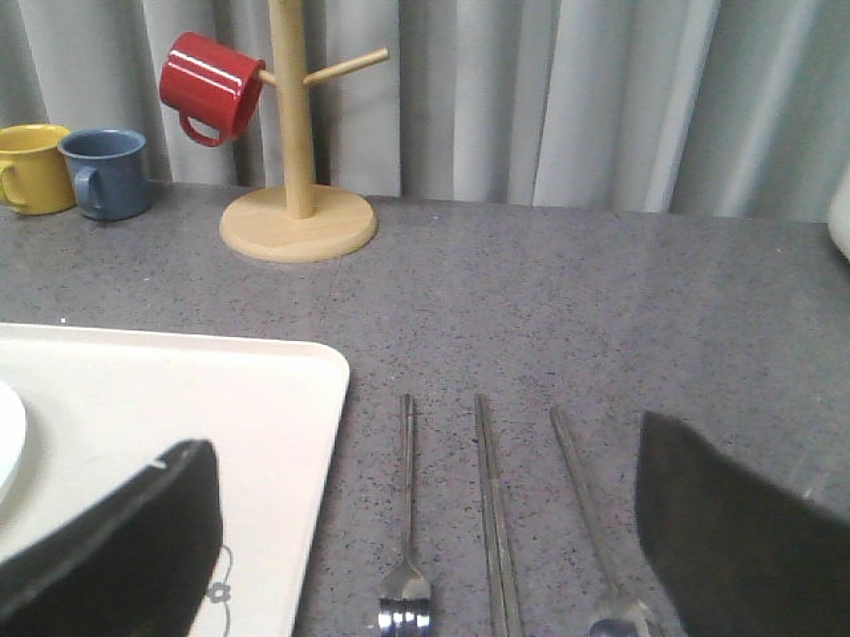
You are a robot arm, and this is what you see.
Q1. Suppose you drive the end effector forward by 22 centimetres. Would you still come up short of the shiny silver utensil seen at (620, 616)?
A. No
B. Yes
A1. A

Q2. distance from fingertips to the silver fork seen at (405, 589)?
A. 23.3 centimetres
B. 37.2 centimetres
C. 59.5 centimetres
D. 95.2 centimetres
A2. A

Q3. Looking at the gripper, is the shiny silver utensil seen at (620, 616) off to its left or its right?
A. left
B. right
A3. B

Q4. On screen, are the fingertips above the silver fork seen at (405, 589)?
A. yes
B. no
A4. A

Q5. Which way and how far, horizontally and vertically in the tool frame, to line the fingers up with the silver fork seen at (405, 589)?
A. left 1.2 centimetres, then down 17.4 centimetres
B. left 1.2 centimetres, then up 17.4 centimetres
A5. A

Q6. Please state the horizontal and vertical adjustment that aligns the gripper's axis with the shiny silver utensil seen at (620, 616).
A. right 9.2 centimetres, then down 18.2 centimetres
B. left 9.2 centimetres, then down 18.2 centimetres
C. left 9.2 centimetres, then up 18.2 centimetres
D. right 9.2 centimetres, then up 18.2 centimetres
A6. A

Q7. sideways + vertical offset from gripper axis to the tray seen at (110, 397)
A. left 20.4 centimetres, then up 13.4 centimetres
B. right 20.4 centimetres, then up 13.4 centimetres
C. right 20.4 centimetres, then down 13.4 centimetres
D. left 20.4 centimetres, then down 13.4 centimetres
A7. D

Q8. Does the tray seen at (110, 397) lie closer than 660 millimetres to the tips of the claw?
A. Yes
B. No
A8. A

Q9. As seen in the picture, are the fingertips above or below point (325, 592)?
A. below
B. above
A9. B

